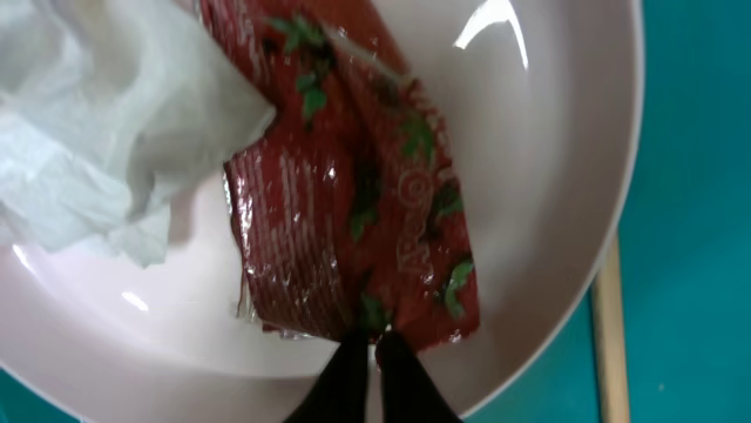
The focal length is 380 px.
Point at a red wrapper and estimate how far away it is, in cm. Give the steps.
Pixel: (350, 227)
Opposite edges: (229, 186), (450, 155)
Span in pixels = sqrt((450 - 229)**2 + (186 - 155)**2) = 223 px
Physical span ~ 5.3 cm
Depth = focal length * physical span / span in pixels = 380 * 5.3 / 223 = 9.0 cm
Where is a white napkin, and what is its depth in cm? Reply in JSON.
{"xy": [132, 109], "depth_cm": 8.0}
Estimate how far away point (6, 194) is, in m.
0.089
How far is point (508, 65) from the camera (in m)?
0.089
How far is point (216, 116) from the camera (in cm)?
8.2
